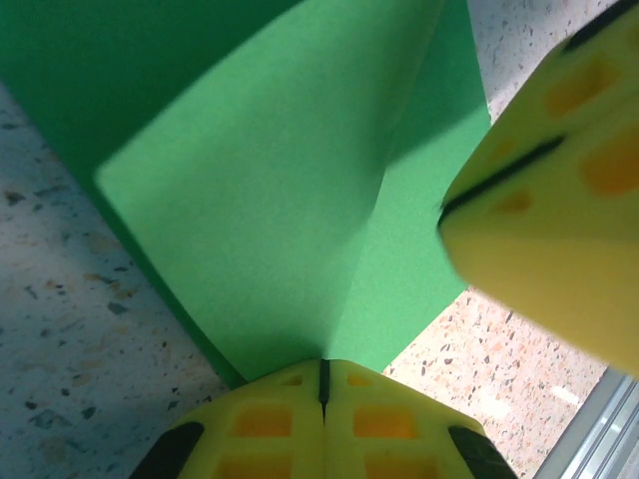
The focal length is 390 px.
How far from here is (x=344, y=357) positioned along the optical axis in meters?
0.098

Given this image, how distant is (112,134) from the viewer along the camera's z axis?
61 millimetres

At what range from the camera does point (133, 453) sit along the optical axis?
0.240 ft

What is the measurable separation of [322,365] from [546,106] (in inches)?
2.54

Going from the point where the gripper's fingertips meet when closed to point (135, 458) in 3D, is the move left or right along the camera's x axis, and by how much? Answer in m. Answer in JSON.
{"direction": "left", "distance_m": 0.037}

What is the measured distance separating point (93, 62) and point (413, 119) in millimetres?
69

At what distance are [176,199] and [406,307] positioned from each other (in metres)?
0.068

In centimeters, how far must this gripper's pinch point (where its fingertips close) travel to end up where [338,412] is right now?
2.7

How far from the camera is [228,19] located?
0.222 ft

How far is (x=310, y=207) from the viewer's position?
3.30 inches

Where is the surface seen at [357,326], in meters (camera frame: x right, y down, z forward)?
(0.010, 0.022, 0.098)

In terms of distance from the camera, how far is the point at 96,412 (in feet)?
0.224

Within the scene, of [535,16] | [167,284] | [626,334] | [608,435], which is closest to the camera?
[626,334]

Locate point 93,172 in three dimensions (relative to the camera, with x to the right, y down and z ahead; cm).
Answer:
(-3.6, -1.1, 6.1)

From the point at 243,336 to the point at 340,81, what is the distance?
0.189 feet

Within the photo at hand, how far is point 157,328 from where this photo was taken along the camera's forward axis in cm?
7.1

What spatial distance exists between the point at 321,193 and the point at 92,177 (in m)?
0.044

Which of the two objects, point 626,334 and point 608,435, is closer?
point 626,334

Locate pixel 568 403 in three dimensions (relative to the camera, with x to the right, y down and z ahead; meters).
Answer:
(0.121, 0.080, 0.187)

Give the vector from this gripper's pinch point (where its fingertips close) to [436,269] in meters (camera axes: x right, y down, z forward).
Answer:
(0.032, -0.025, 0.018)

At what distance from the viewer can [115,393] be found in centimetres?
6.9

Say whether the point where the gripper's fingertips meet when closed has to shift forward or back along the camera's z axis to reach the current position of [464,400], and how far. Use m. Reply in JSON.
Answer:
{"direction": "forward", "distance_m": 0.042}

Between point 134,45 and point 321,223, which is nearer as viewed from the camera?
point 134,45

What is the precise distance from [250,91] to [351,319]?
0.189 ft

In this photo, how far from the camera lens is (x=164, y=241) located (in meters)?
0.069

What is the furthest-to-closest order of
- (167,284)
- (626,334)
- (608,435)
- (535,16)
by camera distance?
(608,435) → (535,16) → (167,284) → (626,334)

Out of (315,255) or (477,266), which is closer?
(477,266)
